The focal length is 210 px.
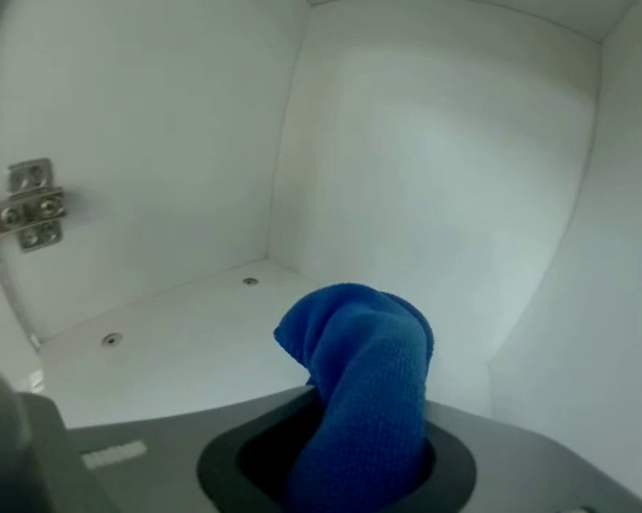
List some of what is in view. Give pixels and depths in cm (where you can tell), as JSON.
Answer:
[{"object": "shelf board", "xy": [182, 330], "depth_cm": 13.3}, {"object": "blue cloth", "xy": [361, 386]}]

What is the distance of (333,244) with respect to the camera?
212mm

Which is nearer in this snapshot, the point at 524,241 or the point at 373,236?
the point at 524,241

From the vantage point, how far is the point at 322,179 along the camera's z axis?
20.4cm

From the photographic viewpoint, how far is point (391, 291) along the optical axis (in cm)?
18.9

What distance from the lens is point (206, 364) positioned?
11.3cm

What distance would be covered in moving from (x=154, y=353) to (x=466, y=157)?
25.3cm

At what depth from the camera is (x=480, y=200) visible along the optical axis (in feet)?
0.45

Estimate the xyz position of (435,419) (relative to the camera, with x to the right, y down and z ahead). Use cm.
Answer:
(4.0, 5.8, 5.7)

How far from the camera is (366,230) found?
0.19 meters

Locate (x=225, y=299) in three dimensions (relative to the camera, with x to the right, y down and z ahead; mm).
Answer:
(-83, 35, 175)

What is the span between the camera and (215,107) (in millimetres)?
152

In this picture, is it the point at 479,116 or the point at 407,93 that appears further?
the point at 407,93

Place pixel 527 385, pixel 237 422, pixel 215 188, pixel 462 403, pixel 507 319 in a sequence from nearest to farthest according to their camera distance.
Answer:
1. pixel 237 422
2. pixel 527 385
3. pixel 462 403
4. pixel 507 319
5. pixel 215 188

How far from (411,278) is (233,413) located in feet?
0.54

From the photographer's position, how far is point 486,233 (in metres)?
0.14

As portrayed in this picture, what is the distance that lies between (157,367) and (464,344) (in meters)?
0.24

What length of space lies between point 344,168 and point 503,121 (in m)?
0.13
